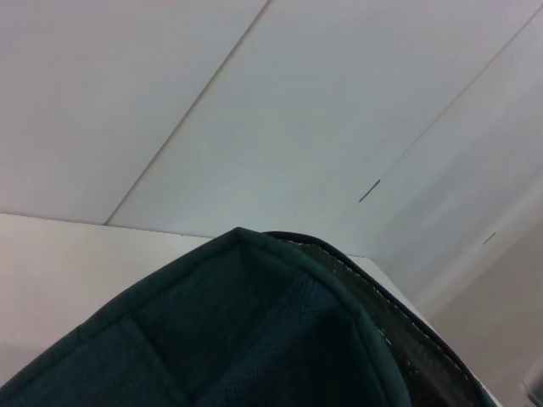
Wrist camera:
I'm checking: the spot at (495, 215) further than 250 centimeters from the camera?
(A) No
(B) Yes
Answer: A
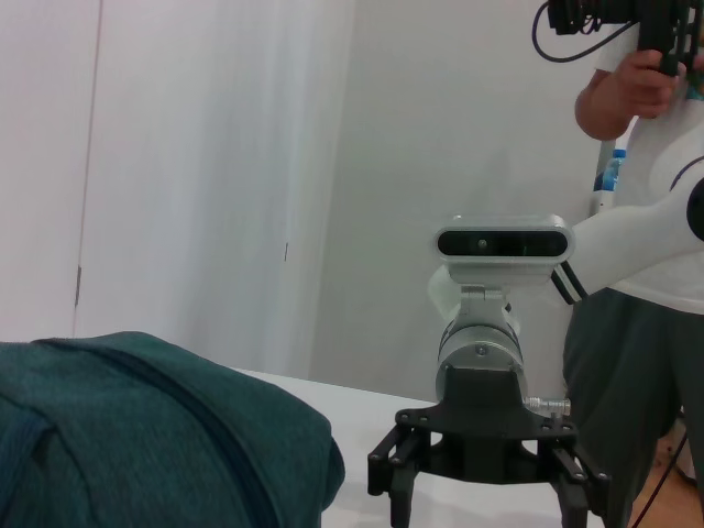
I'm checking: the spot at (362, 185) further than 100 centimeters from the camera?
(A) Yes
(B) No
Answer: A
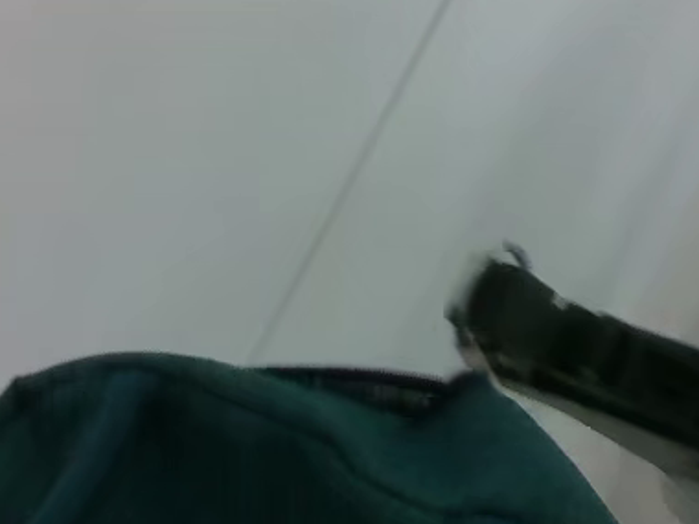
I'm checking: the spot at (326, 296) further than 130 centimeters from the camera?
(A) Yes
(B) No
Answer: B
